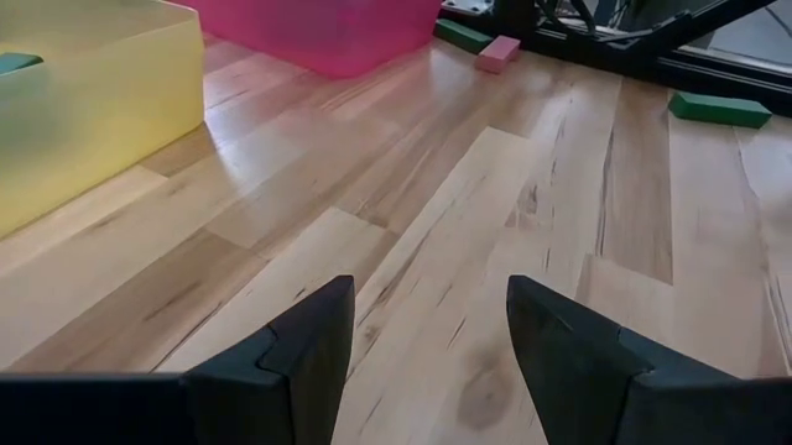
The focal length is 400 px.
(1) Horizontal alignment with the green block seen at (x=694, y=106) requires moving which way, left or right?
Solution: right
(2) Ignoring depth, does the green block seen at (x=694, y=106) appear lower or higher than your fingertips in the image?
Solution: higher
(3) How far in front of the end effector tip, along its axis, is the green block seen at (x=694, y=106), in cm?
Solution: 26.9 cm
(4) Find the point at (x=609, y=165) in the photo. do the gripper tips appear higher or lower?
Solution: lower
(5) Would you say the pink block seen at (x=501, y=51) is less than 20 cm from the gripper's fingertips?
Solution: no
